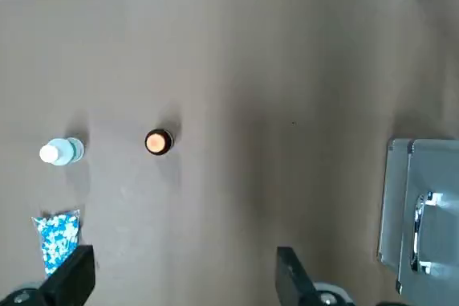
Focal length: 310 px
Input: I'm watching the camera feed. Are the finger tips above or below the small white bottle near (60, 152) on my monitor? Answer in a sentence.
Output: In the photo, the finger tips are below the small white bottle near (60, 152).
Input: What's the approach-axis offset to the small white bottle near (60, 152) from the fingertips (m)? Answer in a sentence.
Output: The along-axis distance from the fingertips to the small white bottle near (60, 152) works out to 0.346 m.
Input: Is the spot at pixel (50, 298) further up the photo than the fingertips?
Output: No.
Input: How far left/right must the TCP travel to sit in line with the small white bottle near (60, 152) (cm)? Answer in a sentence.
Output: The side-to-side move that centers the gripper on the small white bottle near (60, 152) is 22.9 cm to the left.
